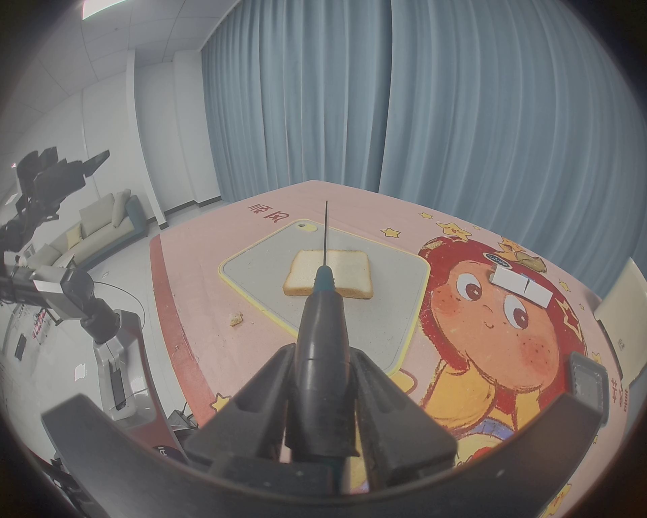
Question: Which is further off, the spot at x=329, y=133 or the spot at x=438, y=384?
Answer: The spot at x=329, y=133 is the farther one.

Question: So how far is the spot at x=389, y=250 from the spot at x=440, y=333, in cm?
Answer: The distance is about 14.8 centimetres.

Question: Can you tell how far the spot at x=426, y=243 is from the camera, in cm?
Answer: Somewhere near 28.9 centimetres.

Question: Could you estimate how far the spot at x=249, y=248 is from the camera, in cm?
Answer: Maybe 27.3 centimetres.

Question: I need the depth offset of the spot at x=440, y=333 relative to the spot at x=215, y=392, please. [cm]
Answer: 4.2 centimetres, approximately.

Question: Find the real distance, not the image one, between the spot at x=249, y=248 and the spot at x=438, y=384. [cm]
Answer: Roughly 29.9 centimetres in a straight line.

Question: Compute the depth of the spot at x=389, y=250 in camera coordinates. [cm]
Answer: About 26.7 centimetres.

